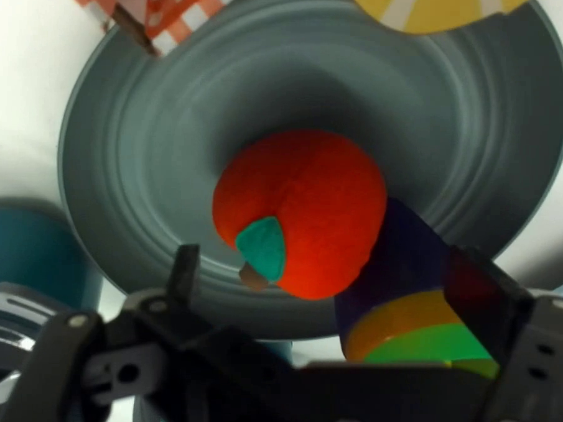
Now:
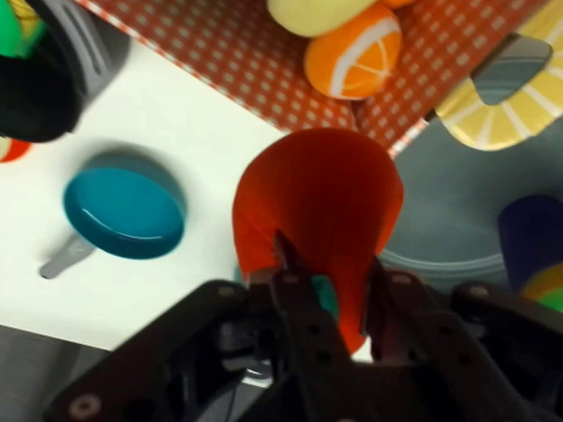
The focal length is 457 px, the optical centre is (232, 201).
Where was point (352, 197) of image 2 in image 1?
moved
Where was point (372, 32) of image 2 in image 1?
out of view
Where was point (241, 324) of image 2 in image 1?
on the gripper
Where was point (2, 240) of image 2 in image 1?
out of view
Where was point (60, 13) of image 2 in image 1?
out of view
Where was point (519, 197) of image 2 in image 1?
hidden
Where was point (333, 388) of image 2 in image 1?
on the gripper
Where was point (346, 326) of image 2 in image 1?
on the gripper
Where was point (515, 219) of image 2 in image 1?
hidden
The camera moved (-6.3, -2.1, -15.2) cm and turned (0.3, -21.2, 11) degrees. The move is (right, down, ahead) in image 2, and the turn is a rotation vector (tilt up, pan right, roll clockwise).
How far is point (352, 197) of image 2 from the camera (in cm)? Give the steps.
In image 1: it moved, so can't triangulate
Estimated depth ≈ 15.1 cm
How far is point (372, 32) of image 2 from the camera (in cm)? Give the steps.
In image 1: out of view, so can't triangulate
Estimated depth ≈ 23.5 cm
